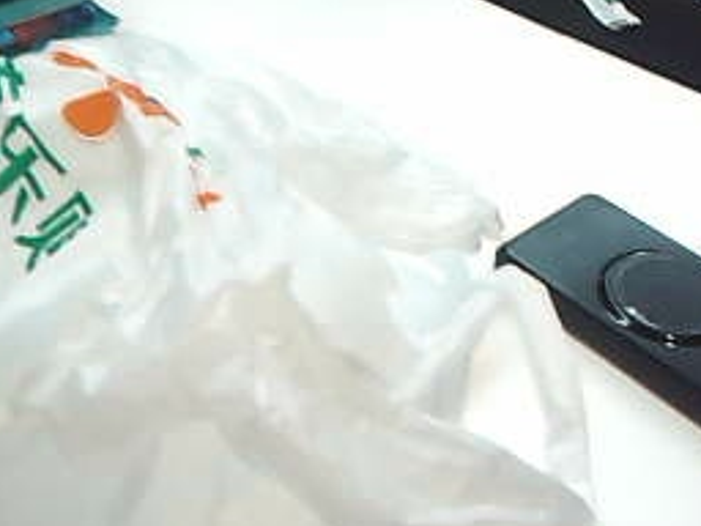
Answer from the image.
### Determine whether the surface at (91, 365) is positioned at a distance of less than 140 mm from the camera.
No.

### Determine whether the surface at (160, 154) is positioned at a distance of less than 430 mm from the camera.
Yes.

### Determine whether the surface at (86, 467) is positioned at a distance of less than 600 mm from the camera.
Yes.

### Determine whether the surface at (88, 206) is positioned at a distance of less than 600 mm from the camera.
Yes.

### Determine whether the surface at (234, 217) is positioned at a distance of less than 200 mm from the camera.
No.

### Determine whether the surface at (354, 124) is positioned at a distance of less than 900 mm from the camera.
Yes.

